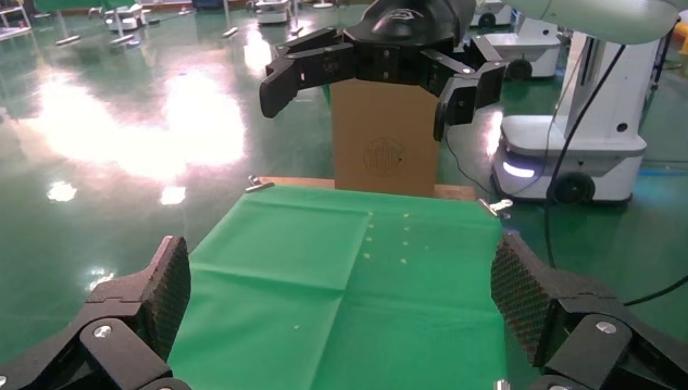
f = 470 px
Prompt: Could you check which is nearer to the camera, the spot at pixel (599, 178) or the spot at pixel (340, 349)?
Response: The spot at pixel (340, 349).

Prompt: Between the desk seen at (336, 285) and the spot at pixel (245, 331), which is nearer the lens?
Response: The spot at pixel (245, 331).

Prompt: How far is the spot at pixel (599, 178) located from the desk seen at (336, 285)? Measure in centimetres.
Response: About 208.3 centimeters.

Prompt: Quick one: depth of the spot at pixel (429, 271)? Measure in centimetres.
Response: About 91.2 centimeters.

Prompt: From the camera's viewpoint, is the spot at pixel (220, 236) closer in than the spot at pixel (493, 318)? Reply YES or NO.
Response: NO.

